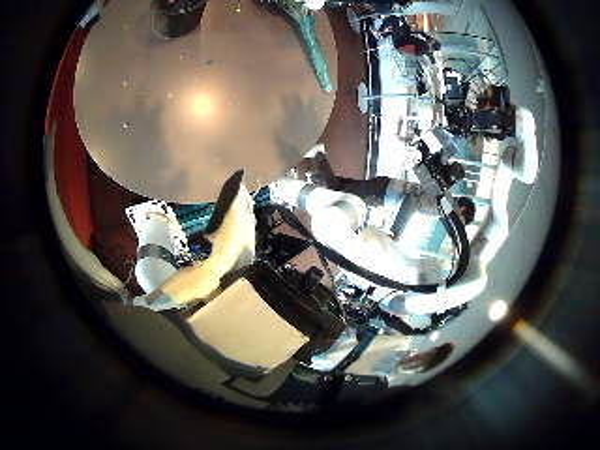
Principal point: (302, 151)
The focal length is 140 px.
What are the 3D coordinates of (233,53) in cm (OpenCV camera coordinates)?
(-16.6, -23.8, 27.6)

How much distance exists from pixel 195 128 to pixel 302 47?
0.422m

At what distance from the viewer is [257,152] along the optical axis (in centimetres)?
36.8

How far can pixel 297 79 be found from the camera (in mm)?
428

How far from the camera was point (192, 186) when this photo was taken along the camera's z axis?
25.7 centimetres

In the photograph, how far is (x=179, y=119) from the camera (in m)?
0.224

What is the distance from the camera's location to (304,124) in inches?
18.83

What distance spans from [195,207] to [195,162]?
0.166m

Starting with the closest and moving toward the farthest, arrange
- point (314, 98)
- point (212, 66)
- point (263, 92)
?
point (212, 66)
point (263, 92)
point (314, 98)

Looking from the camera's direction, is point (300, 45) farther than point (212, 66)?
Yes

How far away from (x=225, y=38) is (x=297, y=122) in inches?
12.42

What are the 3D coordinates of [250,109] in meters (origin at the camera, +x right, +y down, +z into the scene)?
(-0.130, -0.106, 0.336)

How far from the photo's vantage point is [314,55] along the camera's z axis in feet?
1.364

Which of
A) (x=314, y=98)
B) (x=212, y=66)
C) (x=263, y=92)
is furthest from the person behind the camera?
(x=314, y=98)

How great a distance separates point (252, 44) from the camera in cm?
30.2

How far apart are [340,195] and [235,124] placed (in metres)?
0.331

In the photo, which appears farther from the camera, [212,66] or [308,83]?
[308,83]

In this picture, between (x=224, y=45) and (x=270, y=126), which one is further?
(x=270, y=126)

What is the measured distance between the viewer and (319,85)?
1.659 ft

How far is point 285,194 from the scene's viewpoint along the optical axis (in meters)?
0.468

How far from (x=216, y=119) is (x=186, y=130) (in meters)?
0.070

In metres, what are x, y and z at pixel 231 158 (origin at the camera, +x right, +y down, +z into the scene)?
(-0.169, 0.015, 0.319)

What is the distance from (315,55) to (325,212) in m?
0.474
